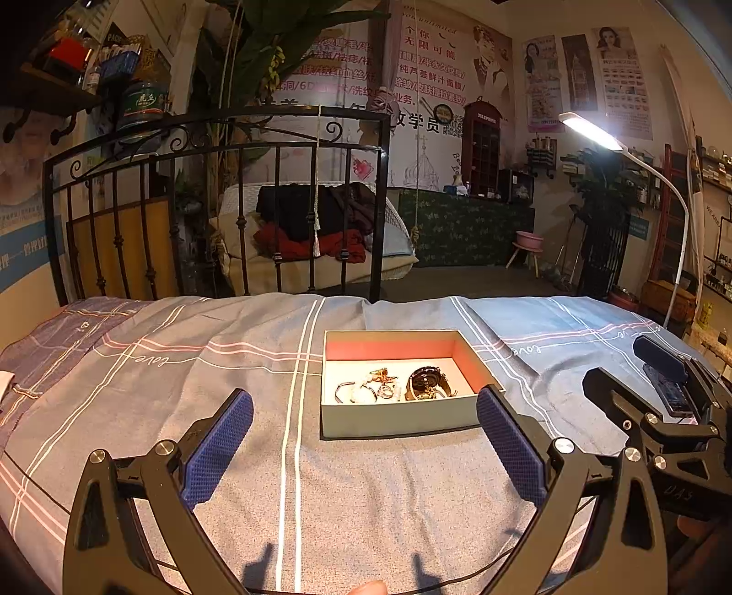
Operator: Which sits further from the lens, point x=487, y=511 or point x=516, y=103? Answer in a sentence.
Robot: Point x=516, y=103 is more distant.
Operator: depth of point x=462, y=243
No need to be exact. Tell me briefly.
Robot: 2.6 m from the camera.
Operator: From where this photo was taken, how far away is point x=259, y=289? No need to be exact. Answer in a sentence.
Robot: Its depth is about 1.3 m.
